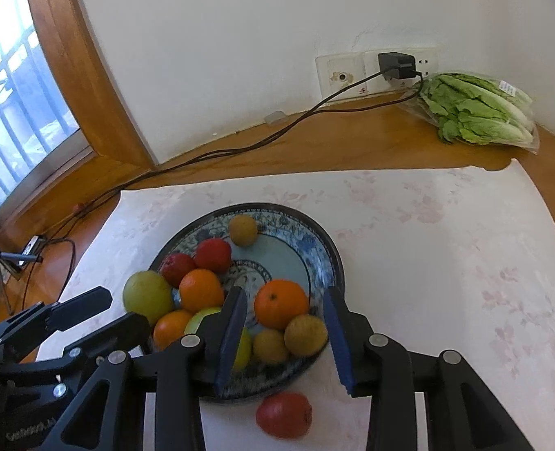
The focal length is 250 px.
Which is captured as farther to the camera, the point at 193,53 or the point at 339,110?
the point at 339,110

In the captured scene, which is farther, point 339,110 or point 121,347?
point 339,110

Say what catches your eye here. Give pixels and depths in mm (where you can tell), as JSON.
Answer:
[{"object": "plugged charger", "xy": [396, 65], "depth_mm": 311}, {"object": "red fruit", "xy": [284, 414], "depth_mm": 108}, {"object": "blue patterned plate", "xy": [327, 248], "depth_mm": 187}, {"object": "window", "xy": [4, 89]}, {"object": "large green pear", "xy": [147, 291], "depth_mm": 165}]

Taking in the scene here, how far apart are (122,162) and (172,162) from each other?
0.101 metres

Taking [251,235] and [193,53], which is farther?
[193,53]

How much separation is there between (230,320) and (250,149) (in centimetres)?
31.7

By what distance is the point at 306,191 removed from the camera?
0.872ft

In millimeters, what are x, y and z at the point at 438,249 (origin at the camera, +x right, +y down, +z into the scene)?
(131, 20, 174)

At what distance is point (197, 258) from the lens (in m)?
0.195

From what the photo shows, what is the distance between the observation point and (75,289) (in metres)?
0.252

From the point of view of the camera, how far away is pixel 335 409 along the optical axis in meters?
0.123

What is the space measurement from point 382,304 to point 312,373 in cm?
6.8

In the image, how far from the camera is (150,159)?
0.416 m

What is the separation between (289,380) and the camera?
0.417 ft

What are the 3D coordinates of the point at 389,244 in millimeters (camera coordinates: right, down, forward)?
(92, 15, 193)

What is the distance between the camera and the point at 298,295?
15.2 centimetres

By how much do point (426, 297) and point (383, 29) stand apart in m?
0.451

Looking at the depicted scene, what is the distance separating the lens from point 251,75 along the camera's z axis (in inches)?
14.38
